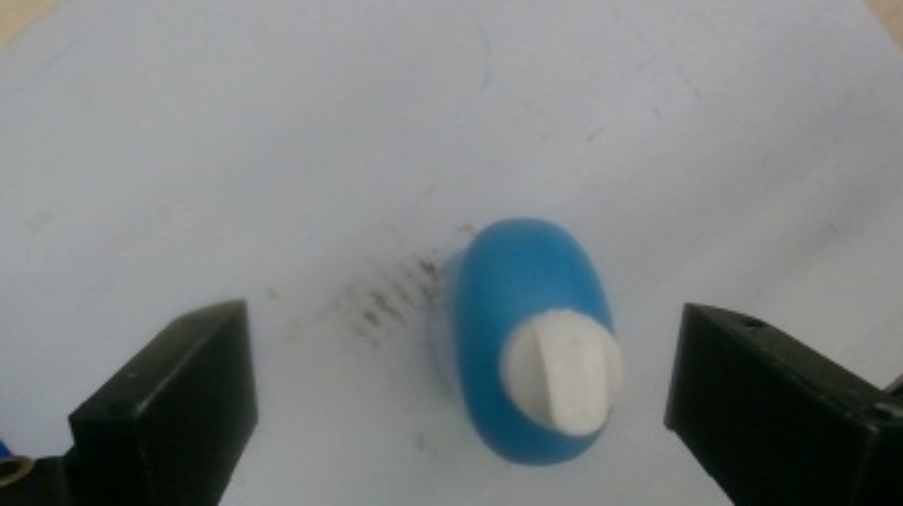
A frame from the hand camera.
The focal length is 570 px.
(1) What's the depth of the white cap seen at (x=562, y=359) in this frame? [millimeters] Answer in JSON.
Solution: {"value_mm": 151}
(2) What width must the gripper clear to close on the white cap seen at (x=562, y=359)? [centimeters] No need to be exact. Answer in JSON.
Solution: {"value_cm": 3}
